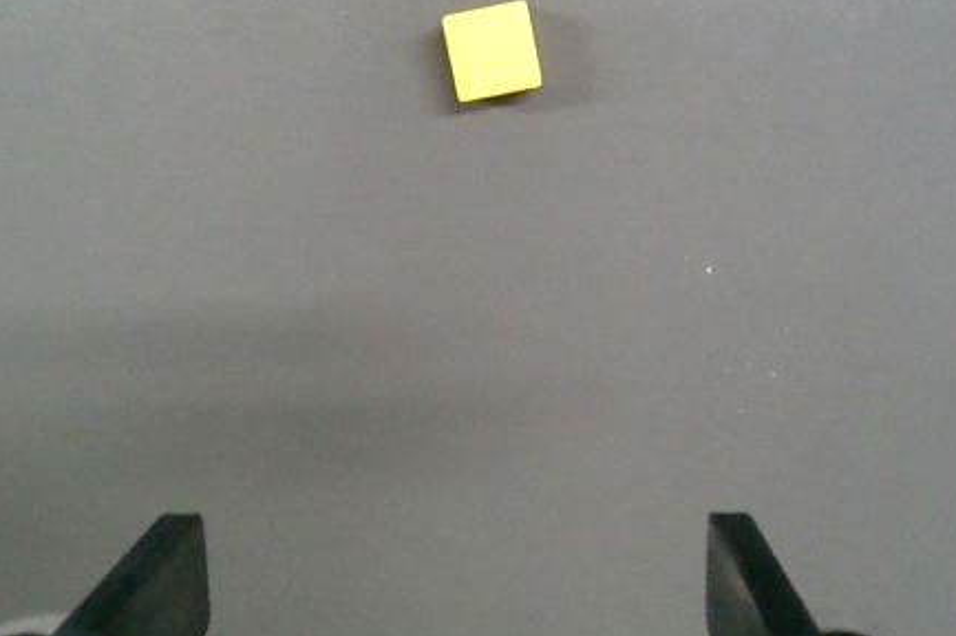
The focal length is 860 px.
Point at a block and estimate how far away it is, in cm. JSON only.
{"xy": [491, 49], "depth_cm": 49.1}
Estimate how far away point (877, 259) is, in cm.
56.1
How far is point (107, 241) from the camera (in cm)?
57.6
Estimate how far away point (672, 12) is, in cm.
53.2
